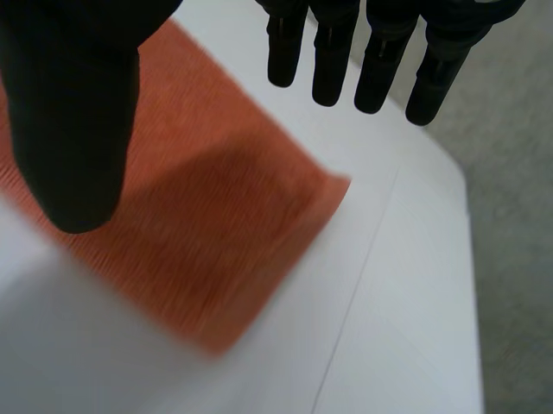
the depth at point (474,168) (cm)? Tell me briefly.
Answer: Its depth is about 60 cm.
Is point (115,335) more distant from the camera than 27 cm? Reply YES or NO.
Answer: NO
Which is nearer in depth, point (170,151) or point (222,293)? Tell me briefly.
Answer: I'd say point (222,293).
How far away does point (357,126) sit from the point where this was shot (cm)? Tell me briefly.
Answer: Its depth is about 42 cm.
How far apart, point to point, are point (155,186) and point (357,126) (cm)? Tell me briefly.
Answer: Best guess: 30 cm.
